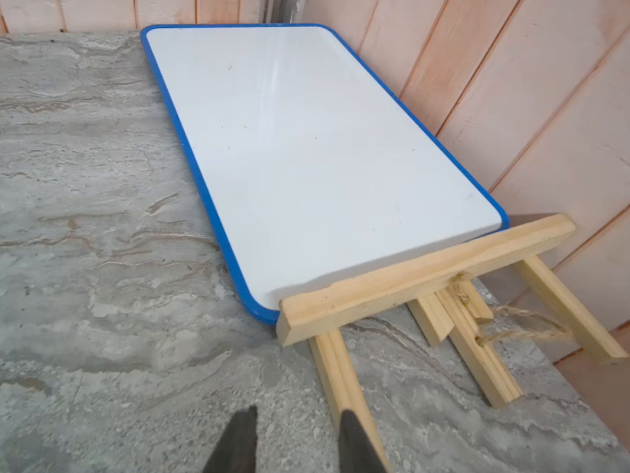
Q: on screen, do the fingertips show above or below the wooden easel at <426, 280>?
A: below
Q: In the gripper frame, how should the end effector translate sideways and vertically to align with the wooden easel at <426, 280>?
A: 7.0 centimetres to the right, 2.6 centimetres down
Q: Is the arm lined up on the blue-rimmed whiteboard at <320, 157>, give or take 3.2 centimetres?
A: yep
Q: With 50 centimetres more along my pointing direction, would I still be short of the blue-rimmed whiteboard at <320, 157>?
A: nope
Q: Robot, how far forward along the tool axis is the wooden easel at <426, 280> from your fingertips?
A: 10.2 centimetres
